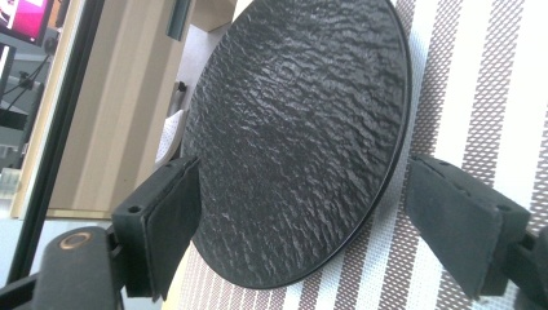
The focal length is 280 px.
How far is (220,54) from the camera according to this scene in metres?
0.247

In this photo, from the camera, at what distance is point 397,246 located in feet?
0.417

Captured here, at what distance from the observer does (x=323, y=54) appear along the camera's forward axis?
172mm

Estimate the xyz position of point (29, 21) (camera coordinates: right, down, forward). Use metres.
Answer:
(-1.012, -0.549, 1.150)

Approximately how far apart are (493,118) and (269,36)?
0.508 ft

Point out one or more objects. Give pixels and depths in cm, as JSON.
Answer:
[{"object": "plate", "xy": [304, 136], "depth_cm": 17.4}]

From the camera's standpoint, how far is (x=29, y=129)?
3.936ft

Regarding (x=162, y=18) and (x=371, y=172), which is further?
(x=162, y=18)

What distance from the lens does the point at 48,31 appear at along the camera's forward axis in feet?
3.912

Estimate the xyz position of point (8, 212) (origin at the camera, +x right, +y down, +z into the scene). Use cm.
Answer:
(-89.0, 19.4, 93.2)

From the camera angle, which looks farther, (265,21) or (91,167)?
(91,167)

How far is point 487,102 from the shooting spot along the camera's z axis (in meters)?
0.113

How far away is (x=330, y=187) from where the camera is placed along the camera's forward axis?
0.479 feet

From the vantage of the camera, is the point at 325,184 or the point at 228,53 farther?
the point at 228,53

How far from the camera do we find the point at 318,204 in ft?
0.488

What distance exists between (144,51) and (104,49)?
0.482 feet

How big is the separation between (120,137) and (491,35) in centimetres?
122.3

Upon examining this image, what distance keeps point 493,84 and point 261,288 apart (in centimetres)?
14.5
